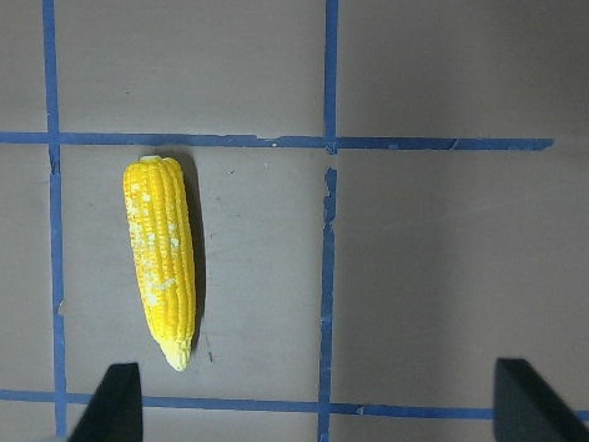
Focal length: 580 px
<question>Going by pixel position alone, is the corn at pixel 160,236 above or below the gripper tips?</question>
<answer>In the picture, the corn at pixel 160,236 is above the gripper tips.</answer>
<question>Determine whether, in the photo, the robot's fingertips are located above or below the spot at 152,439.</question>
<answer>In the photo, the robot's fingertips are above the spot at 152,439.</answer>
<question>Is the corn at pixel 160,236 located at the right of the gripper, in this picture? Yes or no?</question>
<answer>no</answer>
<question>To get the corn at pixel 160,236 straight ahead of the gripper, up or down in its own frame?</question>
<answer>Move the gripper down.</answer>
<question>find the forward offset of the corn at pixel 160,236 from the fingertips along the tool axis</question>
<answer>0.292 m from the fingertips.</answer>
